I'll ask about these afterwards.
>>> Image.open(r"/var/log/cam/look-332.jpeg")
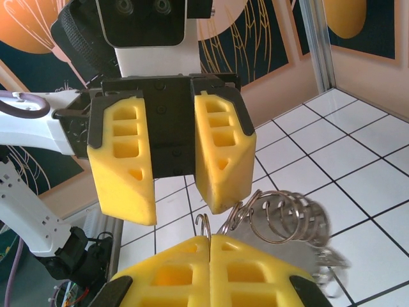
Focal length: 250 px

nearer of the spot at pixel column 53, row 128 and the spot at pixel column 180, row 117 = the spot at pixel column 180, row 117
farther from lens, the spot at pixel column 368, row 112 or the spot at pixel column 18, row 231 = the spot at pixel column 368, row 112
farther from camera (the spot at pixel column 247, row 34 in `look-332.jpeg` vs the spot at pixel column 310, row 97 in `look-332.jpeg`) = the spot at pixel column 310, row 97 in `look-332.jpeg`
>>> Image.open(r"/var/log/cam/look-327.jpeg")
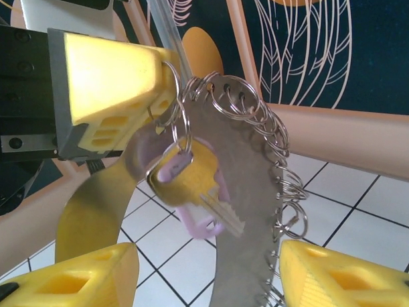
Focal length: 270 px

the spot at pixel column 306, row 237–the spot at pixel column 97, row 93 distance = 42.3 centimeters
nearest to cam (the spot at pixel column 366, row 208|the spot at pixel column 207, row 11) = the spot at pixel column 366, row 208
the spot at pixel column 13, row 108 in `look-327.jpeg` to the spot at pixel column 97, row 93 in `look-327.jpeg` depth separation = 3.6 centimeters
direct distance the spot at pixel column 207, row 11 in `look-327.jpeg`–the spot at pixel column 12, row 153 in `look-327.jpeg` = 61.1 centimeters
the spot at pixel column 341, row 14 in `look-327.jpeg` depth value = 42.4 centimeters
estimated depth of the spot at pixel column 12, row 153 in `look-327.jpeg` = 13.8 centimeters
